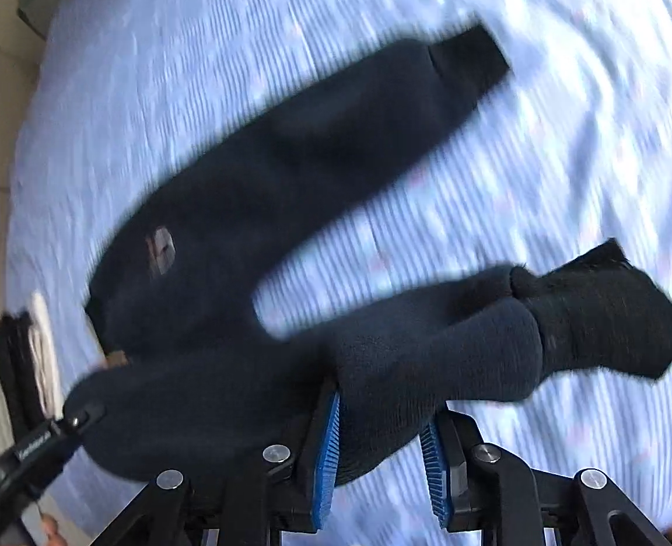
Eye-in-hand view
Query: how far away is the sheet at pixel (608,121) from the camera in this shot
a: 7.8 cm b: 19.7 cm c: 12.4 cm
Result: b: 19.7 cm
Query: Let me know the depth of the spot at pixel (174,299).
a: 32.2 cm b: 16.7 cm
Result: a: 32.2 cm
Query: How far does the spot at pixel (337,239) lie from the point of view of this shot?
a: 43.4 cm b: 28.5 cm
Result: b: 28.5 cm
Query: Is it the spot at pixel (253,284) or the spot at pixel (369,65) that's closer to the camera?
a: the spot at pixel (369,65) b: the spot at pixel (253,284)
Result: a: the spot at pixel (369,65)
Query: The sheet at pixel (608,121) to the spot at pixel (369,65), how far?
a: 11.4 cm b: 32.9 cm c: 55.8 cm d: 19.4 cm
Result: d: 19.4 cm
